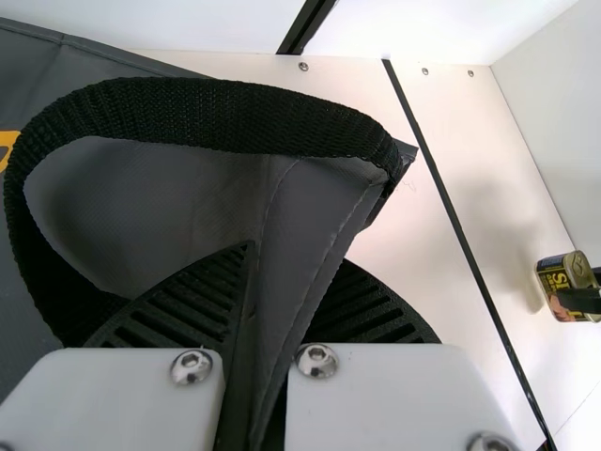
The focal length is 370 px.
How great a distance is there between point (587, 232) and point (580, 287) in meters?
0.206

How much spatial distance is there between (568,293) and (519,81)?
0.419 meters

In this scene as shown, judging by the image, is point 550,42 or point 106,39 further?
point 550,42

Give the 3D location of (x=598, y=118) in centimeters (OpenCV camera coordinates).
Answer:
(50.1, -16.9, 60.9)

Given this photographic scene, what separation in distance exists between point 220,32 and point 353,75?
20.8cm

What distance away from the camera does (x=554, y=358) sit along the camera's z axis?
0.553 m

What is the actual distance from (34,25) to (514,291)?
67.8 centimetres

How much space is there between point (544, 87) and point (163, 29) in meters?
0.660

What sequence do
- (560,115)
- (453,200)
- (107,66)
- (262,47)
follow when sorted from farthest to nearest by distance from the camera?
(560,115) > (453,200) > (262,47) > (107,66)

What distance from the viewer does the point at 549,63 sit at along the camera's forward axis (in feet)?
2.147

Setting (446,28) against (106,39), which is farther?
(446,28)

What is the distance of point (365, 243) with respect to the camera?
450 mm

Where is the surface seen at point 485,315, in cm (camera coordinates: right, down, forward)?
(26.0, 13.4, 51.0)

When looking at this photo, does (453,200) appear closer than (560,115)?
Yes

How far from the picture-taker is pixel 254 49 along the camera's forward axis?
18.27 inches

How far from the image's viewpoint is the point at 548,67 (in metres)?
0.657

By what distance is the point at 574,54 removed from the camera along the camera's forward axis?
2.039 ft

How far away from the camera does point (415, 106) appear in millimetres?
582

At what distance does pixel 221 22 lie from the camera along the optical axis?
404mm

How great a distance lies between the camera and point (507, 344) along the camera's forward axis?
51.3 cm

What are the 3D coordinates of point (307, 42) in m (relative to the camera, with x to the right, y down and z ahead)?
(0.009, -0.234, 0.483)

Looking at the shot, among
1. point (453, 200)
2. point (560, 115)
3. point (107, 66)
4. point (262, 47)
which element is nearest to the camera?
point (107, 66)

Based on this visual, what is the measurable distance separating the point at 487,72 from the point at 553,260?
15.82 inches
